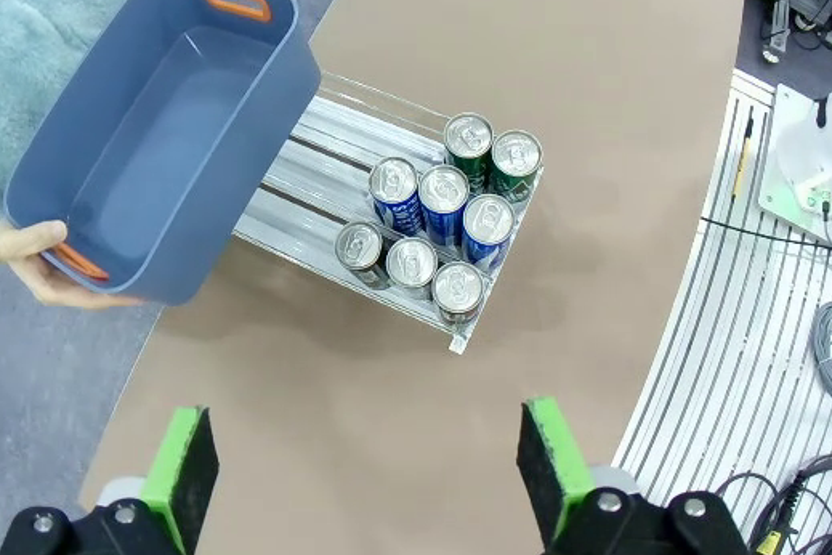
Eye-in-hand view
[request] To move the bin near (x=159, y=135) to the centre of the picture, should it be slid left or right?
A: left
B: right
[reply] B
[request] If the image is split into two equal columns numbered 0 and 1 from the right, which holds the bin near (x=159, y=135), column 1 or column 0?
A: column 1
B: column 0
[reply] A
